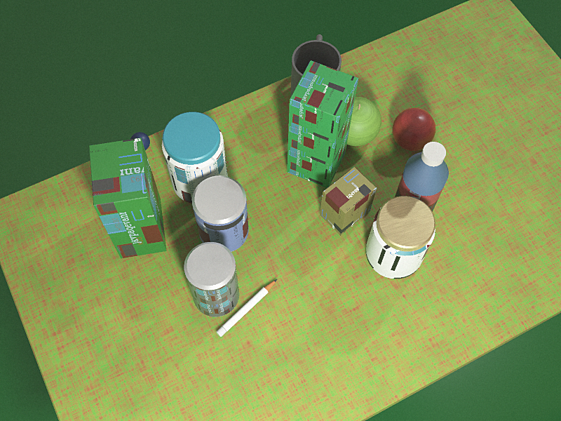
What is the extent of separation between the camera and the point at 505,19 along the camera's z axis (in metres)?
1.241

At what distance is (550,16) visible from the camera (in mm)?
2429

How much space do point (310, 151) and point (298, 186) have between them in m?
0.091

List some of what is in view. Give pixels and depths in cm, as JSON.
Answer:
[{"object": "pen", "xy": [245, 309], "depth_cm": 99.7}, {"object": "box", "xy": [320, 123], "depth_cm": 94.4}]

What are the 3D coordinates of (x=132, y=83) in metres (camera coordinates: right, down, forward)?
(-0.480, -0.410, 2.292)

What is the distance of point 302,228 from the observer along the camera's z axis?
3.488 feet

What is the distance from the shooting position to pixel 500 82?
3.880 feet

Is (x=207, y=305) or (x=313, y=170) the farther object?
(x=313, y=170)

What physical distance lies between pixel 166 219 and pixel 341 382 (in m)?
0.352

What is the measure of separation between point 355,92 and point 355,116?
0.354 feet

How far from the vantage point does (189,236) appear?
105.6 cm

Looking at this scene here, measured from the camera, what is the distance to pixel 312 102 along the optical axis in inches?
36.38

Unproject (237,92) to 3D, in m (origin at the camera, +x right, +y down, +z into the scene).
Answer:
(-0.139, -0.381, 2.281)

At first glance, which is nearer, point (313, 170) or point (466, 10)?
point (313, 170)

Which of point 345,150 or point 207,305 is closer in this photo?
point 207,305

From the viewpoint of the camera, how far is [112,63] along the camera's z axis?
2327 mm

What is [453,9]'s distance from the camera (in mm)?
1250

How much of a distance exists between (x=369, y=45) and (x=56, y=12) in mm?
1565
